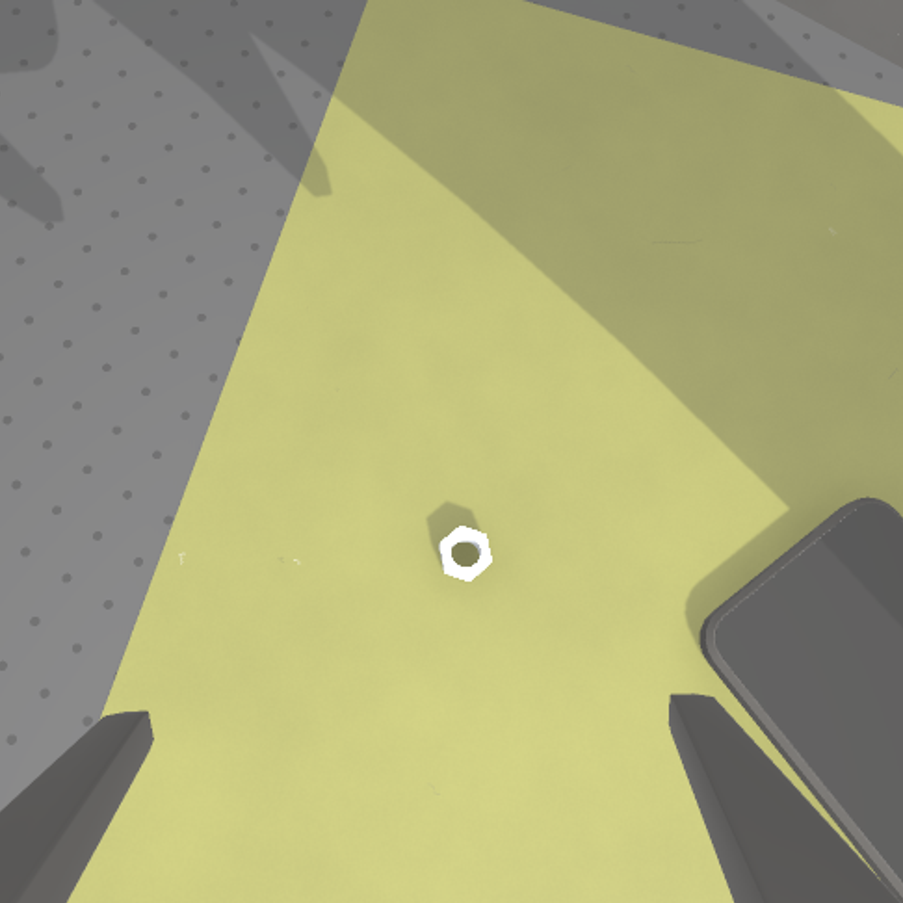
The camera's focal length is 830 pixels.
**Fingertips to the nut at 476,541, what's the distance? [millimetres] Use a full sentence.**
Right now, the nut at 476,541 is 116 mm from the gripper tips.

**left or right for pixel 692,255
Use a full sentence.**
Relative to my fingers, pixel 692,255 is on my right.

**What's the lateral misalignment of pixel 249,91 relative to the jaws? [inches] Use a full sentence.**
I need to move sideways to line up with pixel 249,91, and the move is 2.4 in left.

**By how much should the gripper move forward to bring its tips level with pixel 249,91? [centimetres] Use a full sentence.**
In the gripper's forward direction, the gap from the tips to pixel 249,91 measures 19.3 cm.

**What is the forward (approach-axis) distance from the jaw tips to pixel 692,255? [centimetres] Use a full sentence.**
The approach depth from the fingertips to pixel 692,255 is about 17.2 cm.

